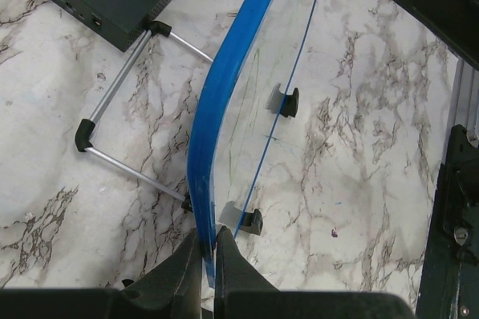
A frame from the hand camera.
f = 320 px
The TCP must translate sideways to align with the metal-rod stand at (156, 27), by 5.8 cm left.
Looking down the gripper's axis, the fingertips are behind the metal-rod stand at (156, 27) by 23.4 cm.
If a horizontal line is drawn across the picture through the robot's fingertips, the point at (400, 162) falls above it.
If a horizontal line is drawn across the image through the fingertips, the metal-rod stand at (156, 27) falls above it.
